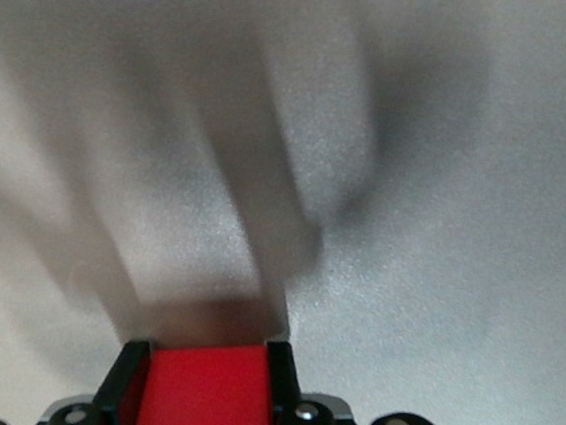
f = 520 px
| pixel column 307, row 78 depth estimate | 11.3 centimeters |
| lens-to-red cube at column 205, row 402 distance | 13.8 centimeters |
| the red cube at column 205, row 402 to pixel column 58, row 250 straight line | 5.6 centimeters |
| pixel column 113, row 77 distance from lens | 10.9 centimeters |
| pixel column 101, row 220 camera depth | 13.1 centimeters |
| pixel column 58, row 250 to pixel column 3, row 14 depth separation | 3.6 centimeters |
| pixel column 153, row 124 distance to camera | 11.6 centimeters |
